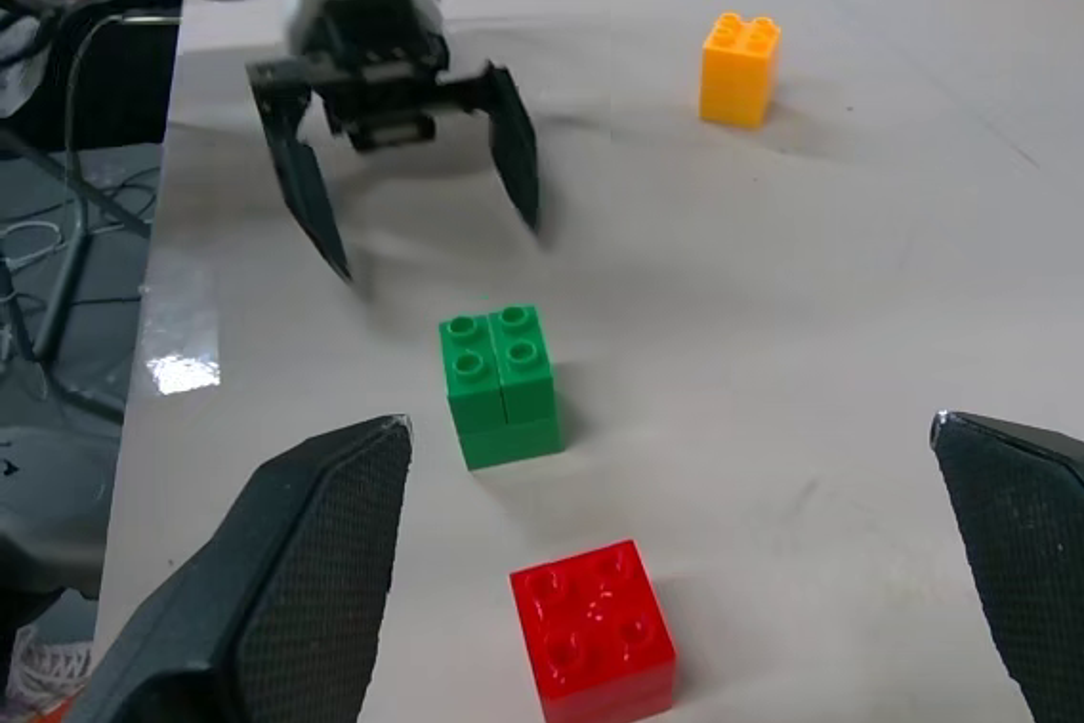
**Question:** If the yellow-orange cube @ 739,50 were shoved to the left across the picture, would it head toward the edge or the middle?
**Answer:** the middle

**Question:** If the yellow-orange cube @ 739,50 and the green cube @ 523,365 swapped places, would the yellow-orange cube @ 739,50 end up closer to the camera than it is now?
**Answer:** yes

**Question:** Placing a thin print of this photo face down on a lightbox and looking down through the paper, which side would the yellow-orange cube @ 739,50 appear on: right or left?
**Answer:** left

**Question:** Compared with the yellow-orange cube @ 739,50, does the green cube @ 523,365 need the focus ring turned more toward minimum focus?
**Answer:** yes

